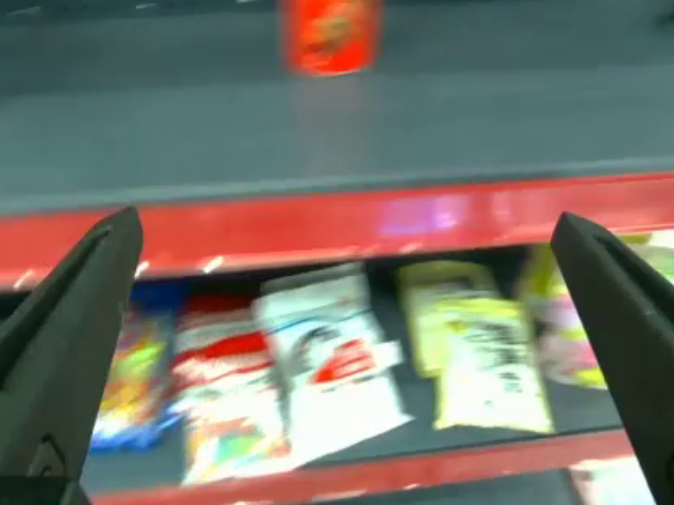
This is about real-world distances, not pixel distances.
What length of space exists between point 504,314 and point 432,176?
47.4 centimetres

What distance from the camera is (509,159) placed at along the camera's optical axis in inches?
13.74

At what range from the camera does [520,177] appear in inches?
13.49

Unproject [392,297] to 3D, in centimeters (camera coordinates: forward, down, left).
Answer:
(79.3, 6.7, -8.1)

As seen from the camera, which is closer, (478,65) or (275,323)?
(478,65)

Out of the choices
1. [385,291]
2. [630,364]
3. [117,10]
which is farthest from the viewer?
[385,291]

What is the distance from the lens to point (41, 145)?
356 millimetres

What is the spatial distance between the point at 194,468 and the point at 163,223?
1.319 ft

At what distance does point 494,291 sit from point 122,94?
1.939 ft

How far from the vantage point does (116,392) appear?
64.1cm

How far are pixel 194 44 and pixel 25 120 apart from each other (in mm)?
169

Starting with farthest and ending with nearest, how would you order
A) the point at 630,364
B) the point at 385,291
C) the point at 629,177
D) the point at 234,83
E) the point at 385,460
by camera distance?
the point at 385,291 > the point at 385,460 > the point at 234,83 > the point at 629,177 > the point at 630,364

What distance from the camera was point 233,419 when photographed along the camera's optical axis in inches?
24.86

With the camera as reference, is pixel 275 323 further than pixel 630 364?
Yes

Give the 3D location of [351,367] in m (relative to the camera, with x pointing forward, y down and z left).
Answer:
(0.672, 0.145, -0.018)

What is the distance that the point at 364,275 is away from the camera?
0.82m

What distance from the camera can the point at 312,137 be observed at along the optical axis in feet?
1.20

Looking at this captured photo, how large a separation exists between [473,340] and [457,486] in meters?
0.42

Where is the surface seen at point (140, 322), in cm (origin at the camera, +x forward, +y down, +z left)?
(70.9, 9.5, 26.6)

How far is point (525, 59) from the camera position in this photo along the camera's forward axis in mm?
466

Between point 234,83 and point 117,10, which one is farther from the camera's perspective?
point 117,10

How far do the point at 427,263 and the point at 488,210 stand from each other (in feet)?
1.59

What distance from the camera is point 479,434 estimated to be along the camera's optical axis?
660 millimetres
